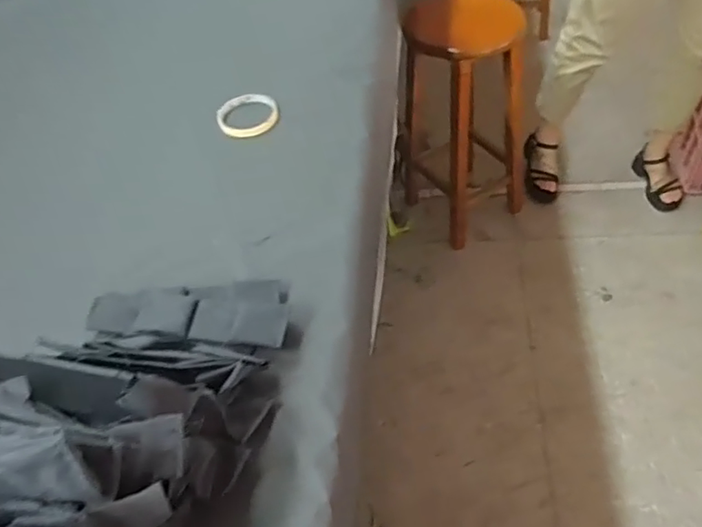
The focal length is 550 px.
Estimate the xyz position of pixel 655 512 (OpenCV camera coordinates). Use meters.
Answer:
(0.695, 0.567, 1.113)

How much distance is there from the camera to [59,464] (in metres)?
0.337

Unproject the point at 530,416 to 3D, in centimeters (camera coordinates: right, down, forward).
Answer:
(45.5, 38.7, 129.7)

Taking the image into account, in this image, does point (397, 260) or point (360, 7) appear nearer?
point (360, 7)

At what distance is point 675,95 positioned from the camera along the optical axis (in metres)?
1.709

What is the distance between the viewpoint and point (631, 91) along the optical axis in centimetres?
179.9

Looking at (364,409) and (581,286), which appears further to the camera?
(581,286)

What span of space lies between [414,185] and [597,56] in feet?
2.279

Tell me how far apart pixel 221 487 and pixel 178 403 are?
8.2 cm

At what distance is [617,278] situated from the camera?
1596 mm

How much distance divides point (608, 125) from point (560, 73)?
0.360 metres

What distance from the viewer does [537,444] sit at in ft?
4.099

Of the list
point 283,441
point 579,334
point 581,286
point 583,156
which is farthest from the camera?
point 583,156

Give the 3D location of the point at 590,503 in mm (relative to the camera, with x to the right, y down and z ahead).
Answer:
(553, 554, 1148)

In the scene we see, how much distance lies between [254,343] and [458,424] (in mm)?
903

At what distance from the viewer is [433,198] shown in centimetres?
196.6

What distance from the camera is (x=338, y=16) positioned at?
3.773 ft

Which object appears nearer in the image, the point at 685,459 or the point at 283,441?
the point at 283,441

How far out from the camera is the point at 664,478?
1.169 m

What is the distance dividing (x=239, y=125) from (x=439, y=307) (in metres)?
0.923

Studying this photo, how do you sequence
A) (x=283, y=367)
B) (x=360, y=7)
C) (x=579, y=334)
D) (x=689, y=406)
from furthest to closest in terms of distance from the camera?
(x=579, y=334) > (x=689, y=406) > (x=360, y=7) > (x=283, y=367)

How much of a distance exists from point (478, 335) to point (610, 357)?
1.220 ft

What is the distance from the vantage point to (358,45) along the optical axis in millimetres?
1107
